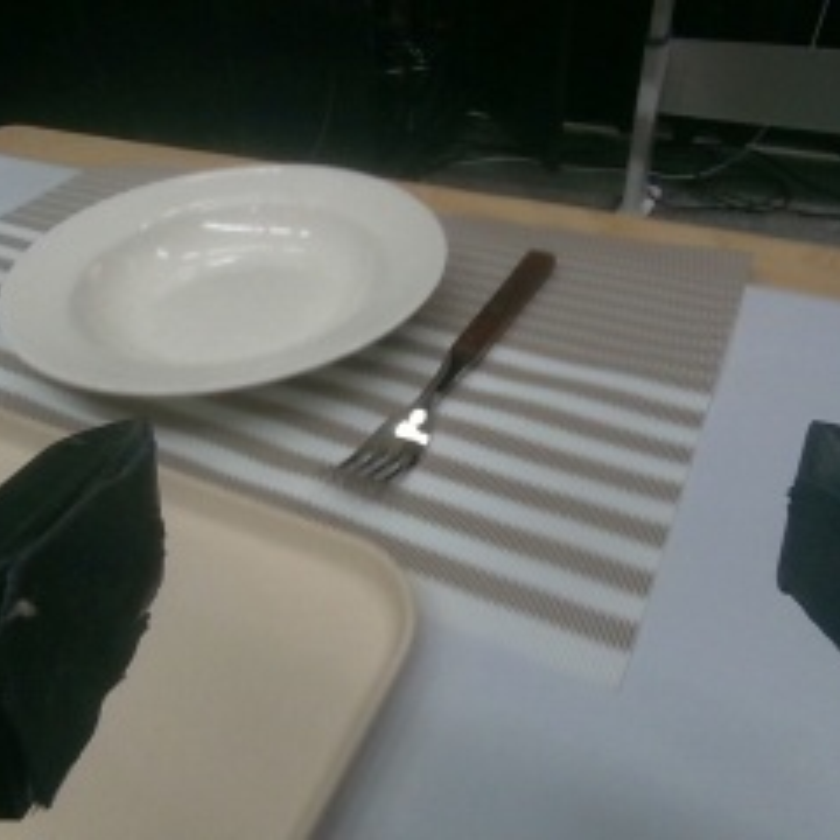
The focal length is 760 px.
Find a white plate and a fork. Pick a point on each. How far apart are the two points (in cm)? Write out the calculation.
White plate: at (222, 278), depth ~ 40.6 cm
Fork: at (393, 446), depth ~ 31.0 cm
Gap in the image plane ~ 12.6 cm
Depth gap = 40.6 - 31.0 = 9.6 cm
Total distance = sqrt(gap in the image plane**2 + depth gap**2) = sqrt(12.6**2 + 9.6**2) = 15.8 cm
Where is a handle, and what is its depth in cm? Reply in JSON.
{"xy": [533, 271], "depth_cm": 39.3}
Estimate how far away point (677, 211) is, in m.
1.762
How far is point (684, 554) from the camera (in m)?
0.262
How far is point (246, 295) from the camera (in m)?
0.392
